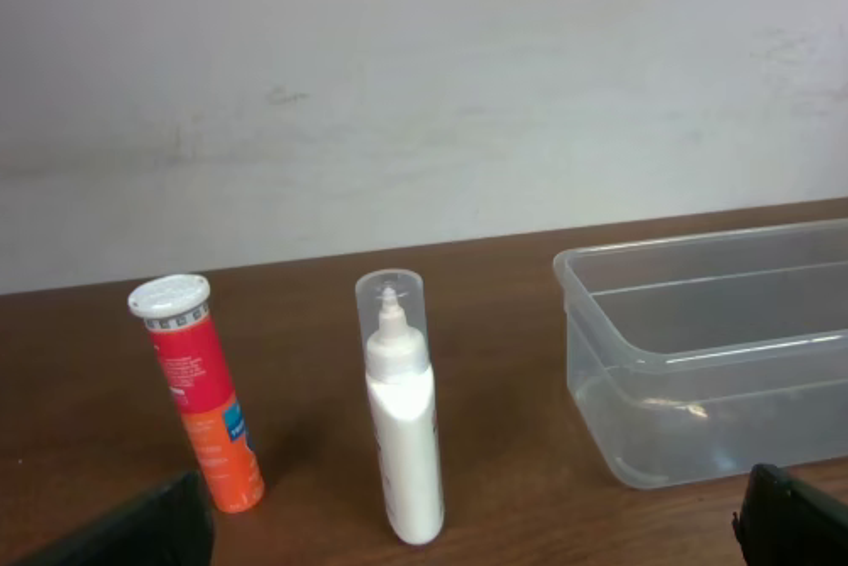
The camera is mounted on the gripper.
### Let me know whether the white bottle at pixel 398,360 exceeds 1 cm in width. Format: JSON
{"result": true}

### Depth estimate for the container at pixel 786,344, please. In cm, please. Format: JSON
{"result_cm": 26.7}

